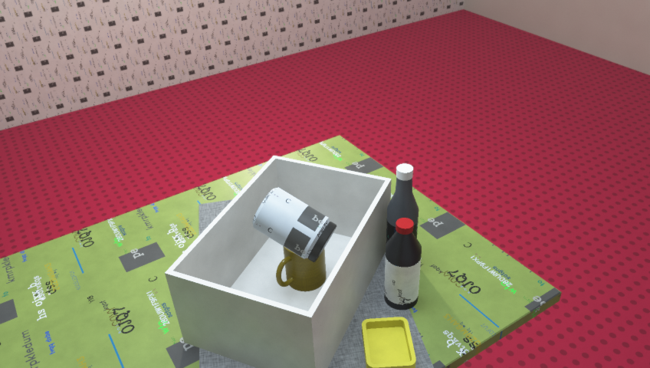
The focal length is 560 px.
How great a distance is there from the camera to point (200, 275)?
3.240 ft

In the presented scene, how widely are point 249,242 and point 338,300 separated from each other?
11.39 inches

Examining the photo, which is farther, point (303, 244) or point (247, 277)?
point (247, 277)

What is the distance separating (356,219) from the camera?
3.866 feet

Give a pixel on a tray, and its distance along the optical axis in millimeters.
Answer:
[388, 343], 975 millimeters

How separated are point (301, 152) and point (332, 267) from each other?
1.532ft

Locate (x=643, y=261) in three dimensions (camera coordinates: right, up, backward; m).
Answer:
(1.385, -0.338, -2.431)

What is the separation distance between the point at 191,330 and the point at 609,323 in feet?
5.942

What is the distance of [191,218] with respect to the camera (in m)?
1.298

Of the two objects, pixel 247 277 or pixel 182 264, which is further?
pixel 247 277

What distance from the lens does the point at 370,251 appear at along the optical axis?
1.056 meters

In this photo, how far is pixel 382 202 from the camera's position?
1.070 metres

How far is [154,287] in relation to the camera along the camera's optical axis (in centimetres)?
111.9

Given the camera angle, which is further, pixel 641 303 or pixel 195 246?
pixel 641 303

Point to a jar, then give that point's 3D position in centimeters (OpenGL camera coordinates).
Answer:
(293,224), at (-5.4, -7.0, -96.6)

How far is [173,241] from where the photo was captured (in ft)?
4.044

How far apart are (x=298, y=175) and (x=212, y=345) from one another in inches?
15.31

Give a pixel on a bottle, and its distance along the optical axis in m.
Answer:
(402, 267), 0.978 m

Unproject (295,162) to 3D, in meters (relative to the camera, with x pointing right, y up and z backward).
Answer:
(-0.061, 0.044, -1.160)

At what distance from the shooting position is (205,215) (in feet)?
4.278
